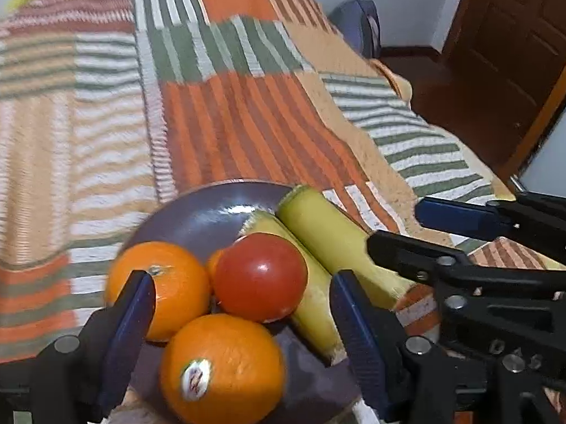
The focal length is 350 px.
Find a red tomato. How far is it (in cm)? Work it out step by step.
Pixel: (260, 281)
Edge pixels: (217, 263), (304, 290)
Size in the image = √((304 - 217)² + (290 - 263)²) = 91 px
Actual size ≈ 4.8 cm
Depth = focal length × actual size / size in the image = 350 × 4.8 / 91 = 18.5 cm
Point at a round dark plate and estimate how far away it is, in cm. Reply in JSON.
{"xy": [203, 219], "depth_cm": 26.1}
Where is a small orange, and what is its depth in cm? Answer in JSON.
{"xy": [222, 372], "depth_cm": 14.8}
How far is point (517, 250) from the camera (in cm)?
26.2
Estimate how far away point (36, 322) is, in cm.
20.4
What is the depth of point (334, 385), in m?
0.183
